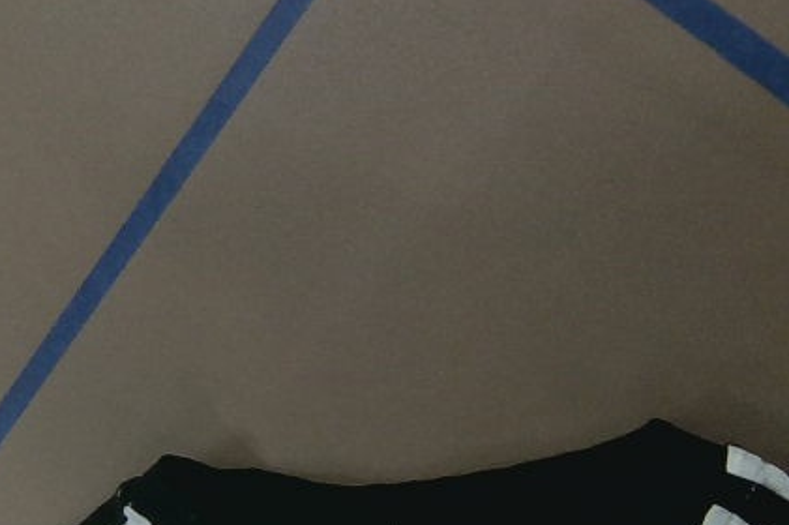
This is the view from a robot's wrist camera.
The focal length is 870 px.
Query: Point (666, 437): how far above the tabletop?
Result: It's 0.0 cm up.
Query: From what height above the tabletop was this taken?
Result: The camera is at 26.2 cm.
